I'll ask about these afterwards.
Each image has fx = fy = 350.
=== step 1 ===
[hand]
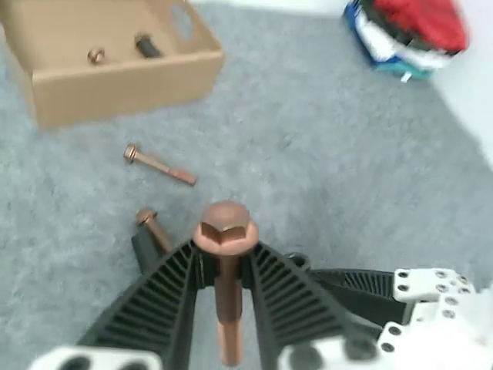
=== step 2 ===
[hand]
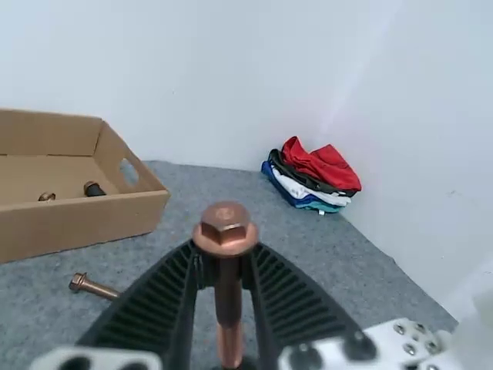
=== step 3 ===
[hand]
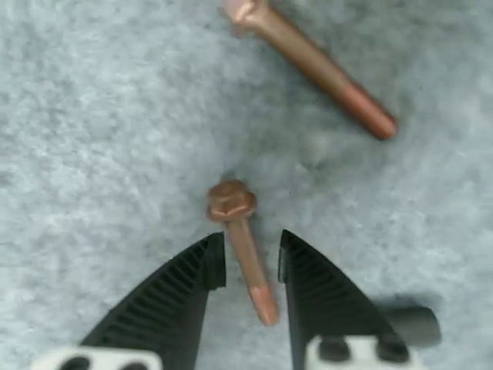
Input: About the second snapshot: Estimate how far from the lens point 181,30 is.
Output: I'd say 522 mm.
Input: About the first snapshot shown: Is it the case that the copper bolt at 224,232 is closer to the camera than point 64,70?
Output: Yes.
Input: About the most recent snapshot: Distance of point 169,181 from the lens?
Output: That's 142 mm.
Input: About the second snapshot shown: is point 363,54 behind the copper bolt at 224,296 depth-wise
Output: Yes.
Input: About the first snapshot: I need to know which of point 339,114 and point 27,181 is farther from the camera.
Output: My answer is point 339,114.
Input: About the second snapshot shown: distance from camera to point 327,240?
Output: 668 mm.
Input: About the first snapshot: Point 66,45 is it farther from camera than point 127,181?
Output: Yes.
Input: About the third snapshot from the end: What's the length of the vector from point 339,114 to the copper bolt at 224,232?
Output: Around 439 mm.
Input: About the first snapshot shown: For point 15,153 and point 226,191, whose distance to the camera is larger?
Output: point 226,191
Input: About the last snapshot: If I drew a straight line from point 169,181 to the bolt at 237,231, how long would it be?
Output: The distance is about 34 mm.
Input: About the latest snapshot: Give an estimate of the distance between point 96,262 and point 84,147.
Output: Around 52 mm, point to point.
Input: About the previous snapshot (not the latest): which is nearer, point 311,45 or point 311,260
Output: Pretty sure it's point 311,260.
